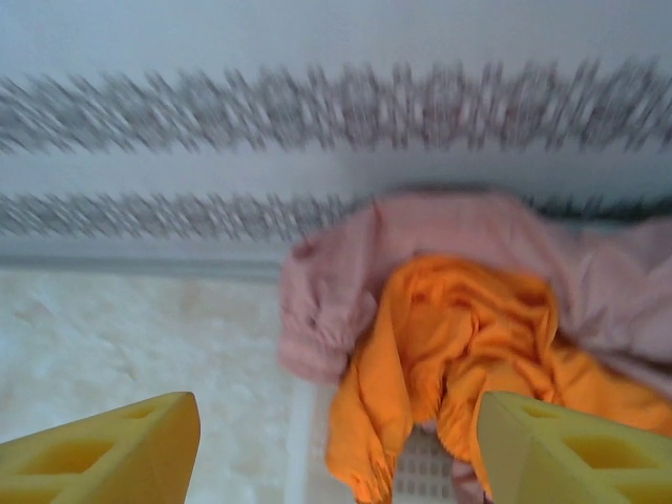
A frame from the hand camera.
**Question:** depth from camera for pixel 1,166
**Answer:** ~39.3 cm

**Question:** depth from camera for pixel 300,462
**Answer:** ~27.6 cm

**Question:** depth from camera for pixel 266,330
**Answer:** ~44.3 cm

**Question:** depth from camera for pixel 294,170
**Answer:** ~36.9 cm

